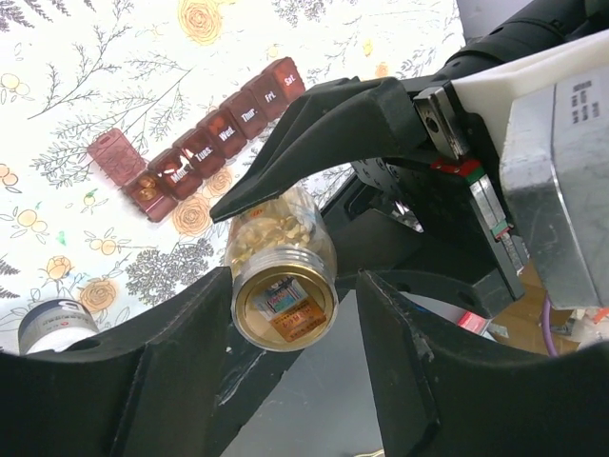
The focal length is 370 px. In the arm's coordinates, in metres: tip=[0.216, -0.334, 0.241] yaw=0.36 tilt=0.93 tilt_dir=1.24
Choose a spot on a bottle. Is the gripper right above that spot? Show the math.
Bottle: at (280, 257)
Going straight down, the gripper lands at: (293, 277)
Offset right in the image ≈ -0.012 m
Offset up in the image ≈ 0.012 m
Image right, in the arm's axes = (cos(yaw), sin(yaw)) = (cos(0.36), sin(0.36)) = (0.936, 0.352)
Image up, in the arm's axes = (-sin(yaw), cos(yaw)) = (-0.352, 0.936)
Move = offset right * image right + offset up * image up = -0.012 * (0.936, 0.352) + 0.012 * (-0.352, 0.936) = (-0.015, 0.007) m
New position = tip + move = (0.216, -0.334) + (-0.015, 0.007) = (0.201, -0.327) m
Length of the move = sqrt((-0.015)^2 + 0.007^2) = 0.017 m
Lined up (within 0.02 m)? 0.017 < 0.02, so yes
